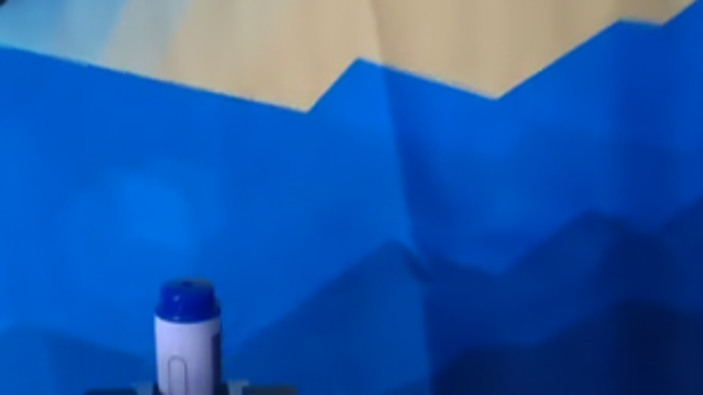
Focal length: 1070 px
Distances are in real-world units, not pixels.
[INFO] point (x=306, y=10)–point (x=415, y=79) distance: 5 centimetres
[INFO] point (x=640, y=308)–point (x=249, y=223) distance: 17 centimetres
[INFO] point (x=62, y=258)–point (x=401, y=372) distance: 16 centimetres
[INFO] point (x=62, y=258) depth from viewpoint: 45 centimetres
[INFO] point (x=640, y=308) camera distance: 48 centimetres
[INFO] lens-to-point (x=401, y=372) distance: 48 centimetres
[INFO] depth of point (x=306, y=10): 42 centimetres
